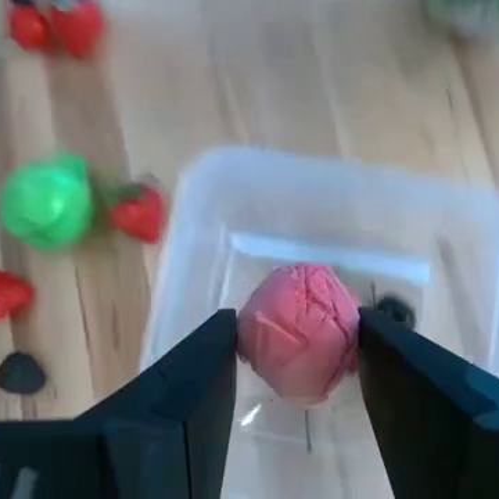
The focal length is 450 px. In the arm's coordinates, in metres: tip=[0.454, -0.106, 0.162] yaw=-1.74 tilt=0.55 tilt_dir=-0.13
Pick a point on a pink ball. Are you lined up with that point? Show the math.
Pink ball: pixel (298, 316)
Where the gripper would land: (301, 329)
Error right in the image: about -0.001 m
Error up in the image: about 0.002 m
Image right, in the arm's axes = (cos(yaw), sin(yaw)) = (cos(-1.74), sin(-1.74)) = (-0.168, -0.986)
Image up, in the arm's axes = (-sin(yaw), cos(yaw)) = (0.986, -0.168)
Move = error right * image right + error up * image up = -0.001 * (-0.168, -0.986) + 0.002 * (0.986, -0.168) = (0.002, 0.001) m
Goal = tip + move = (0.454, -0.106) + (0.002, 0.001) = (0.456, -0.105) m
Length of the move = sqrt(0.002^2 + 0.001^2) = 0.002 m
Lined up (within 0.02 m)? 0.002 < 0.02, so yes
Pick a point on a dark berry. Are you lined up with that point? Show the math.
Dark berry: pixel (18, 376)
Where the gripper would land: (301, 329)
Error right in the image: about -0.147 m
Error up in the image: about -0.024 m
Image right, in the arm's axes = (cos(yaw), sin(yaw)) = (cos(-1.74), sin(-1.74)) = (-0.168, -0.986)
Image up, in the arm's axes = (-sin(yaw), cos(yaw)) = (0.986, -0.168)
Move = error right * image right + error up * image up = -0.147 * (-0.168, -0.986) + (-0.024) * (0.986, -0.168) = (0.001, 0.149) m
Goal = tip + move = (0.454, -0.106) + (0.001, 0.149) = (0.455, 0.043) m
Length of the move = sqrt(0.001^2 + 0.149^2) = 0.149 m
Lined up (within 0.02 m)? 0.149 >= 0.02, so no
